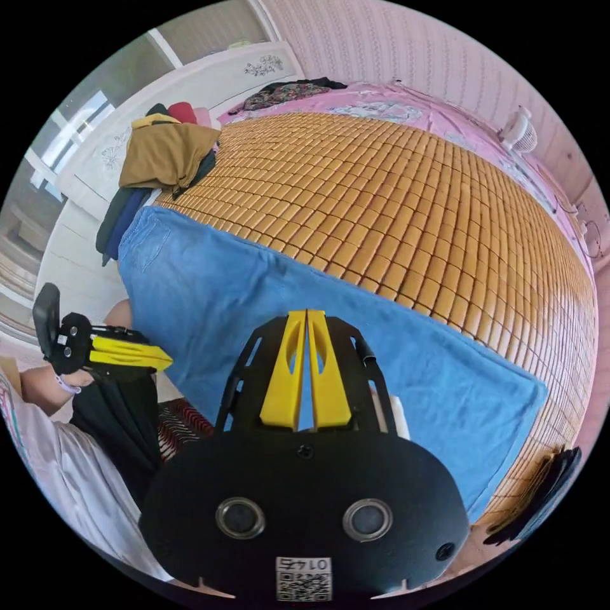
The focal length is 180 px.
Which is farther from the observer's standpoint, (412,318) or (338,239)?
(338,239)

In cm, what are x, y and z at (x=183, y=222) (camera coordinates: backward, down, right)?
(-32.9, -20.9, -29.2)

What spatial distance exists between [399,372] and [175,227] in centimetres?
53.3

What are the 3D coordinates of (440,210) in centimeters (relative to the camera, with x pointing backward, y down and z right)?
(-24.0, -18.6, 24.4)

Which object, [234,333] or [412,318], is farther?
[234,333]

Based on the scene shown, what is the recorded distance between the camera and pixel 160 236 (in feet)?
1.130

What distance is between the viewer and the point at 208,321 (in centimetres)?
25.9

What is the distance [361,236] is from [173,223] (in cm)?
44.2

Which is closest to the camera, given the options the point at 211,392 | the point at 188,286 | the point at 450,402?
the point at 450,402

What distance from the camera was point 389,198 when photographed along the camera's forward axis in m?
0.269

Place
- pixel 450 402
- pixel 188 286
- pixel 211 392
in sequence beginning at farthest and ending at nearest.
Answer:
pixel 188 286, pixel 211 392, pixel 450 402

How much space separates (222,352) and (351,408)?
9.19 inches

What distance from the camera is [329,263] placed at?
252 millimetres

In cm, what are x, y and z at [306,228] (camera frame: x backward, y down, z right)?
(-27.8, -13.8, -0.1)

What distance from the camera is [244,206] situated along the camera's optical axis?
322 millimetres

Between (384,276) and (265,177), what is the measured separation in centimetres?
35.1

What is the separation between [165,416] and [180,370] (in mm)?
268

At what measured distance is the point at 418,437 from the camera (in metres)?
0.165

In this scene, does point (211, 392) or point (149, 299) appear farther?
point (149, 299)

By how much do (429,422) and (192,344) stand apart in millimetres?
364

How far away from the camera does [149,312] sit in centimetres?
29.0

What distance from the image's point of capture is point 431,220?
0.787ft

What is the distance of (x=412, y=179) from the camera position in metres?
0.269
